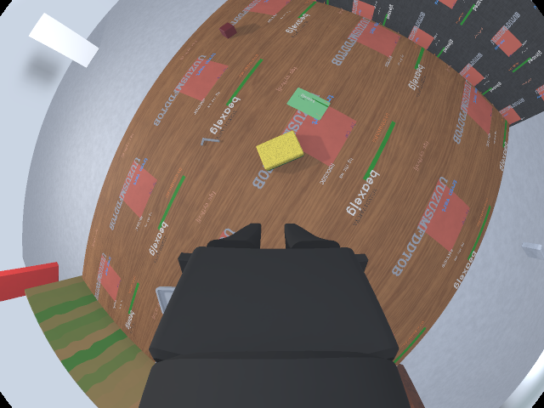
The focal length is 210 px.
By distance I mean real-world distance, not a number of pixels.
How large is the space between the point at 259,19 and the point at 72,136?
99.84 inches

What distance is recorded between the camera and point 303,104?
1.391 feet

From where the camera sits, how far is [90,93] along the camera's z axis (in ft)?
4.825

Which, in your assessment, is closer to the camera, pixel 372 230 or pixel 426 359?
pixel 372 230

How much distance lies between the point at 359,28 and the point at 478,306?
68.39 inches

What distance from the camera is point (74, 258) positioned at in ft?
4.710

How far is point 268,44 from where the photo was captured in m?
0.444

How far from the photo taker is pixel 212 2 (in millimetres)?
1200

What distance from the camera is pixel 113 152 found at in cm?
130.4

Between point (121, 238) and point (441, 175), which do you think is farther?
point (121, 238)

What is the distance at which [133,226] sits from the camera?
50.5cm

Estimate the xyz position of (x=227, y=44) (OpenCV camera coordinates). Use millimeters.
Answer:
(-131, -468, 467)

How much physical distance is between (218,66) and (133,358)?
976mm

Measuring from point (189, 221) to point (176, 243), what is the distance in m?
0.071

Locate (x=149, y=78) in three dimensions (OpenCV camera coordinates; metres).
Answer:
(-1.015, -1.036, 1.265)

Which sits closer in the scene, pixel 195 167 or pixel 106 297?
pixel 195 167

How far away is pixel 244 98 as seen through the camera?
0.451 m

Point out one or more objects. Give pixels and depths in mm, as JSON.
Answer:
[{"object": "sponge", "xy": [280, 150], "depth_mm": 407}, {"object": "card", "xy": [308, 104], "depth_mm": 421}, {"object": "cube", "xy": [228, 30], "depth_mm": 436}, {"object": "hex key", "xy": [208, 139], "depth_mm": 458}]
